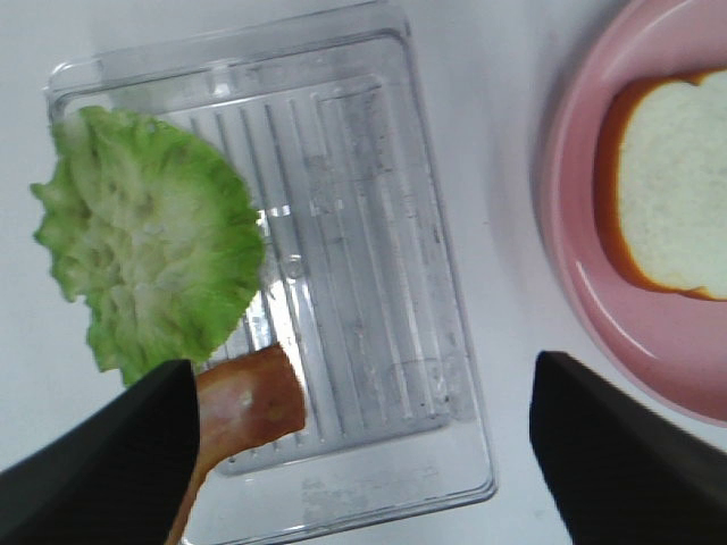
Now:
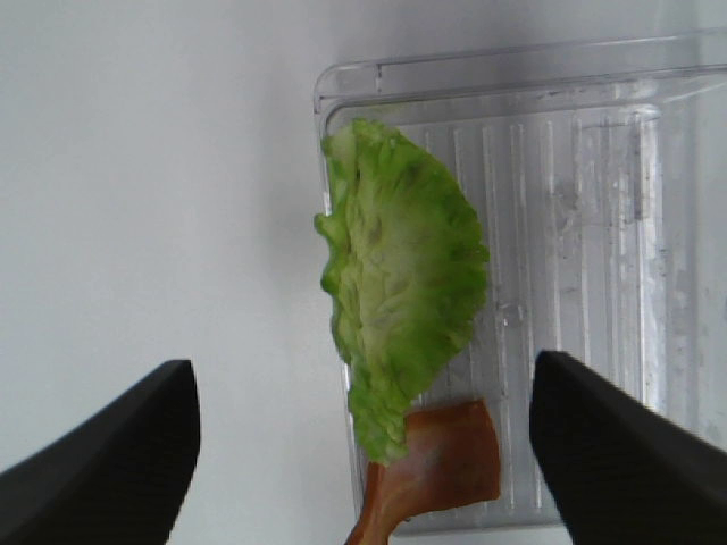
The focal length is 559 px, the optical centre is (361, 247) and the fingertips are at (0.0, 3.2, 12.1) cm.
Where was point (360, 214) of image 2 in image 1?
[115, 189]
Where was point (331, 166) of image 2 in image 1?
[56, 145]
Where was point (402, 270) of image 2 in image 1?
[184, 238]
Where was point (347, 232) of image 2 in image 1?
[80, 199]
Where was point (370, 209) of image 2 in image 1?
[135, 186]
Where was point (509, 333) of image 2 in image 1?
[294, 283]
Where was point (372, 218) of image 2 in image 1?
[139, 194]
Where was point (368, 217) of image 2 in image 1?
[134, 193]
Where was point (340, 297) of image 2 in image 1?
[71, 252]
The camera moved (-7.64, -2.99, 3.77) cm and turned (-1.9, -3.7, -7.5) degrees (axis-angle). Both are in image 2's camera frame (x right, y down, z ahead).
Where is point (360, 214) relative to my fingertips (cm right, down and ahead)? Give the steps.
Match in image 1: (115, 189)
Lens distortion: small
With the camera's turn undone = (115, 189) rotated by (1.9, 3.7, 7.5) degrees = (166, 143)
Shift in x = 166 - 360 = -194 px
Pixels from centre = 166 - 361 = -195 px
Depth = (focal length × move right - pixels from centre × move ahead) / shift = (559 × (-7.64) - (-195) × 3.77) / (-194) = (-4270.76 - (-735.15)) / (-194) = -3535.61 / (-194) = 18.2 cm
Right of the camera = (x - centre x) × depth / focal length = (360 - 361) × 18.2 / 559 = 0.0 cm
Down from the camera = (y - centre y) × depth / focal length = (214 - 247) × 18.2 / 559 = -1.1 cm
From the fingertips = (right, down, depth) - fingertips = (0.0, -1.1, 18.2) - (0.0, 3.2, 12.1) = (0.0, -4.3, 6.1) cm
Between the fingers? no
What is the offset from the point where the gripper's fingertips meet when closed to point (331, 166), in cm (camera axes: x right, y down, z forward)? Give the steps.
Match in image 1: (56, 145)
Lens distortion: small
With the camera's turn undone = (56, 145) rotated by (1.9, 3.7, 7.5) degrees = (116, 93)
Shift in x = 116 - 331 = -215 px
Pixels from centre = 116 - 361 = -245 px
Depth = (focal length × move right - pixels from centre × move ahead) / shift = (559 × (-7.64) - (-245) × 3.77) / (-215) = (-4270.76 - (-923.65)) / (-215) = -3347.11 / (-215) = 15.6 cm
Right of the camera = (x - centre x) × depth / focal length = (331 - 361) × 15.6 / 559 = -0.8 cm
Down from the camera = (y - centre y) × depth / focal length = (166 - 247) × 15.6 / 559 = -2.3 cm
From the fingertips = (right, down, depth) - fingertips = (-0.8, -2.3, 15.6) - (0.0, 3.2, 12.1) = (-0.8, -5.5, 3.5) cm
Between the fingers? no
